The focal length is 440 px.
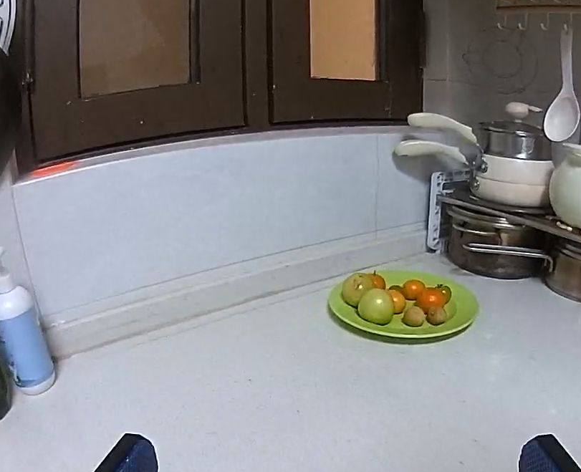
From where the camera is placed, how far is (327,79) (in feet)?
2.513

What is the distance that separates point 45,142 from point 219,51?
29.7 cm

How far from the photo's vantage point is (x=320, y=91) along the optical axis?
76.5 cm

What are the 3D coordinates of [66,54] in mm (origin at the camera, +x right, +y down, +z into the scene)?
(-325, -273, 542)

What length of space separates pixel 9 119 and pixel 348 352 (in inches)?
20.52

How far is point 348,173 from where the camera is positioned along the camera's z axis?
0.757 metres

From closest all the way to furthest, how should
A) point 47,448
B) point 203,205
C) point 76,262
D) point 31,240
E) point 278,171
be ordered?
1. point 47,448
2. point 31,240
3. point 76,262
4. point 203,205
5. point 278,171

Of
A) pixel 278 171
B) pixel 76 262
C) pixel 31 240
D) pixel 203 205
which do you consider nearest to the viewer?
pixel 31 240

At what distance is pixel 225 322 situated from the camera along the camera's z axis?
0.631 meters

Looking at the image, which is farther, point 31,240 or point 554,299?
point 554,299

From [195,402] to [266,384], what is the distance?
84mm

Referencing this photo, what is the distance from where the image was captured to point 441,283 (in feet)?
2.263

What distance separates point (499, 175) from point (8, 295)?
76.9cm

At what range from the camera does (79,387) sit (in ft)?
1.602

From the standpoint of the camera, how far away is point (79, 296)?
571mm

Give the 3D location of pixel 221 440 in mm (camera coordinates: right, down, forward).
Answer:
(-71, 196, 393)

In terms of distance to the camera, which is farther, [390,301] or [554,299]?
[554,299]

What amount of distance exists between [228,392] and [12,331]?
27.3 centimetres

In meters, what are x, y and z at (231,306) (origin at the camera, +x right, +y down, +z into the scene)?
(-0.093, 0.109, 0.681)

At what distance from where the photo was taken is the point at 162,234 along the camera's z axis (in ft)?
2.026

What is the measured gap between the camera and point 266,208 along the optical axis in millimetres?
694

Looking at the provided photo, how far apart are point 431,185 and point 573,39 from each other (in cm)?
43.5
